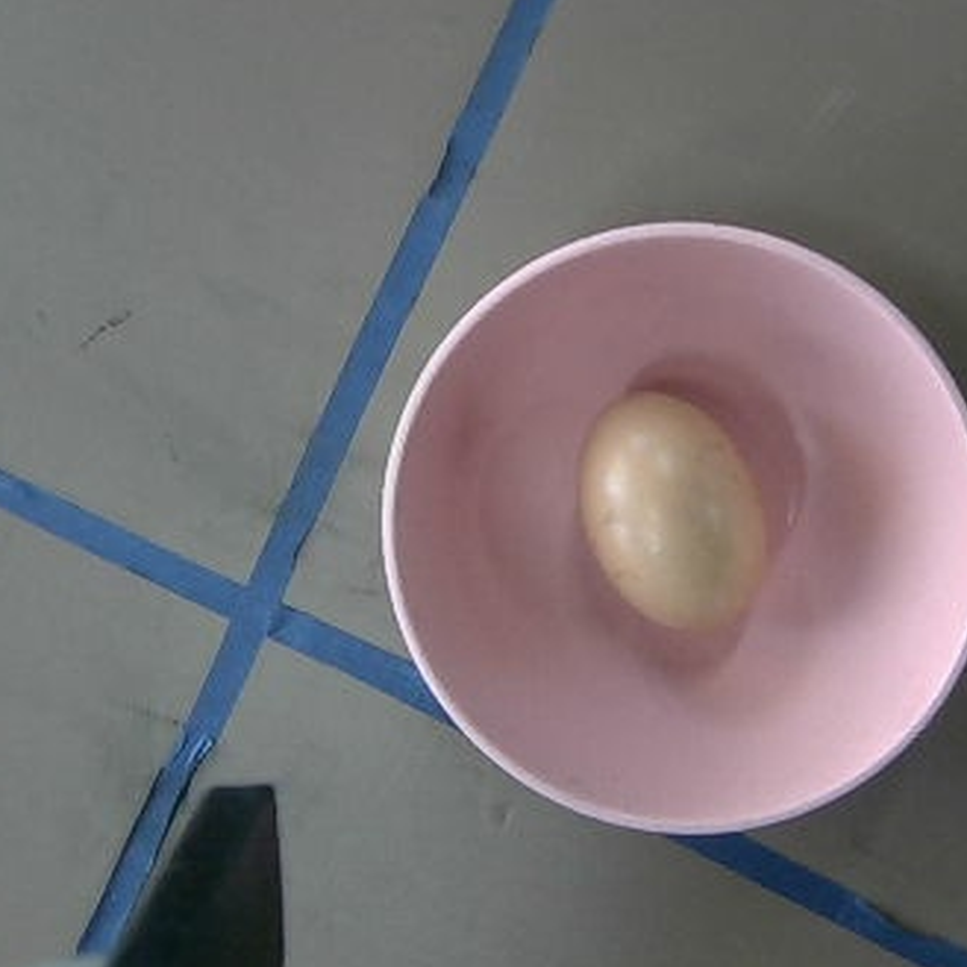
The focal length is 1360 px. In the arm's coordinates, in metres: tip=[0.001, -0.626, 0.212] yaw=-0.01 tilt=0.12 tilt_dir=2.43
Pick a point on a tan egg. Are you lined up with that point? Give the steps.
Tan egg: pixel (668, 489)
Going straight down, the gripper lands at: (699, 543)
Error right in the picture ≈ -0.007 m
Error up in the picture ≈ 0.013 m
Picture right, in the arm's axes = (cos(yaw), sin(yaw)) = (cos(-0.01), sin(-0.01)) = (1.000, -0.010)
Picture up, in the arm's axes = (-sin(yaw), cos(yaw)) = (0.010, 1.000)
Move = error right * picture right + error up * picture up = -0.007 * (1.000, -0.010) + 0.013 * (0.010, 1.000) = (-0.007, 0.013) m
New position = tip + move = (0.001, -0.626) + (-0.007, 0.013) = (-0.006, -0.613) m
Length of the move = sqrt((-0.007)^2 + 0.013^2) = 0.015 m
Lined up (within 0.02 m)? 0.015 < 0.02, so yes
